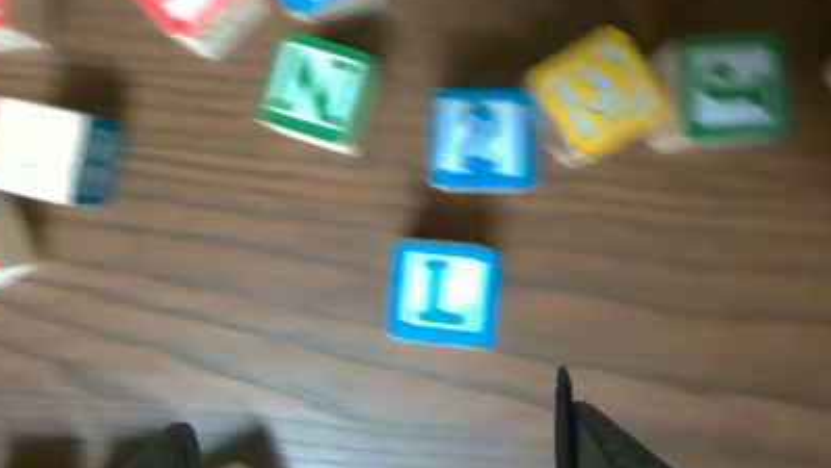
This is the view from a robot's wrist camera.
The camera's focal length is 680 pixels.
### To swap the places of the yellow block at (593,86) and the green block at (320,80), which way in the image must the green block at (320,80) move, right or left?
Right

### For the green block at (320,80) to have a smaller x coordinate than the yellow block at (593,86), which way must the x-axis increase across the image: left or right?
Right

